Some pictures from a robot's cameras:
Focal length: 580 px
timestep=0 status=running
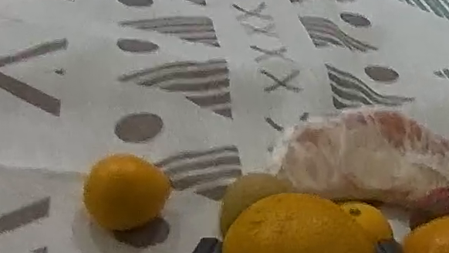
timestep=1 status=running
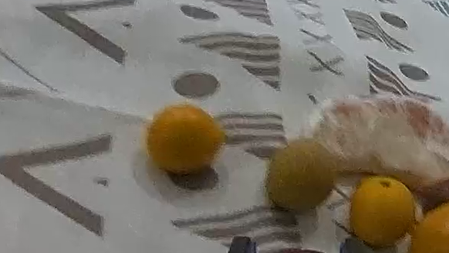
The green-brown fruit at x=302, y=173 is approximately 1.1 in in width.
